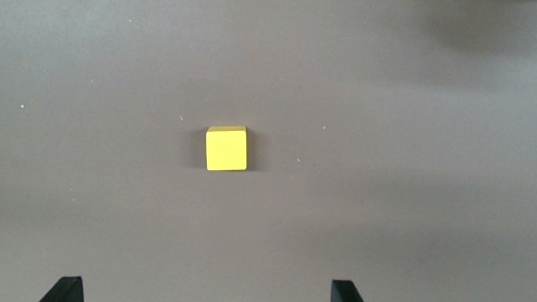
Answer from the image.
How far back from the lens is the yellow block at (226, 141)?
It's about 20.6 inches away.
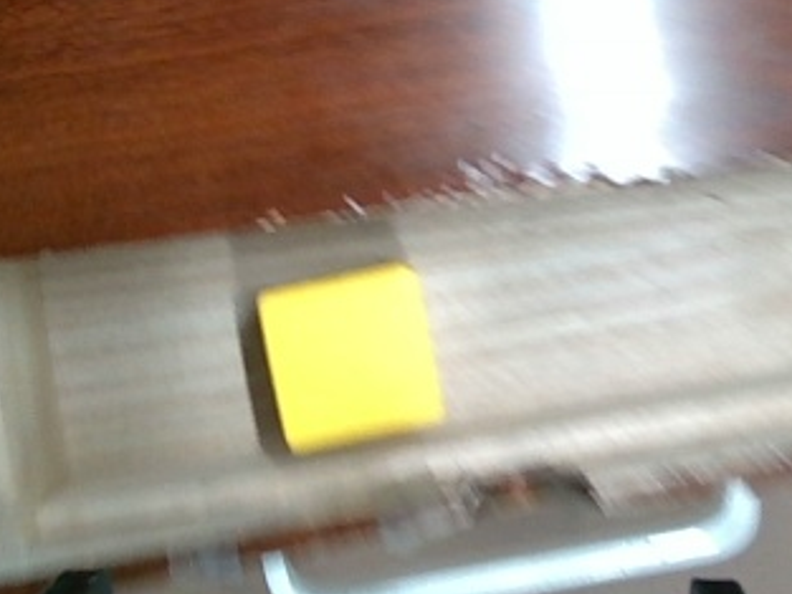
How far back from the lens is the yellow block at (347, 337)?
It's about 13.2 inches away.
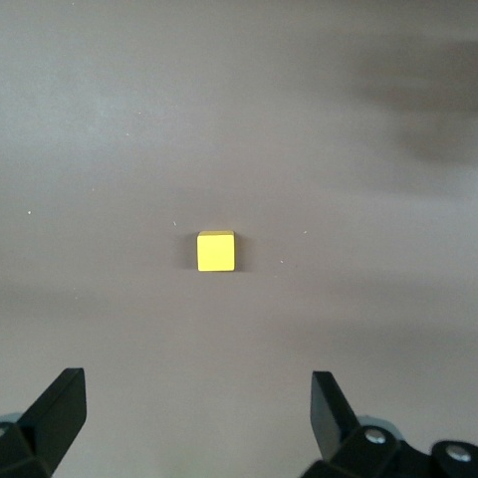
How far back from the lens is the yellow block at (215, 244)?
It's about 20.6 inches away.
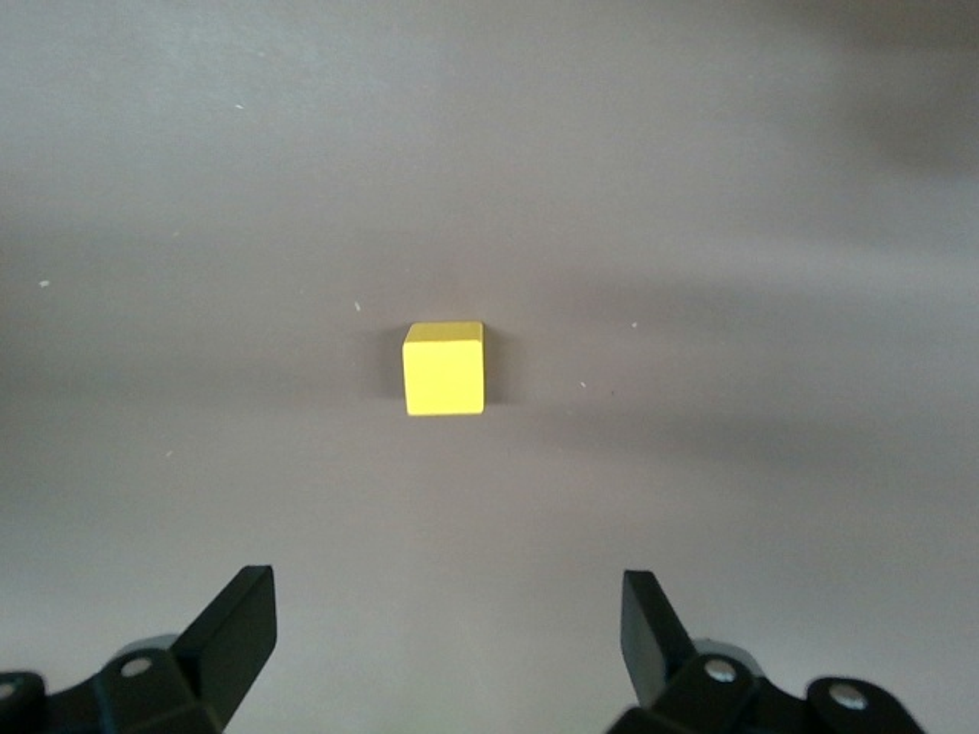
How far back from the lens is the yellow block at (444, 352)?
It's about 14.6 inches away.
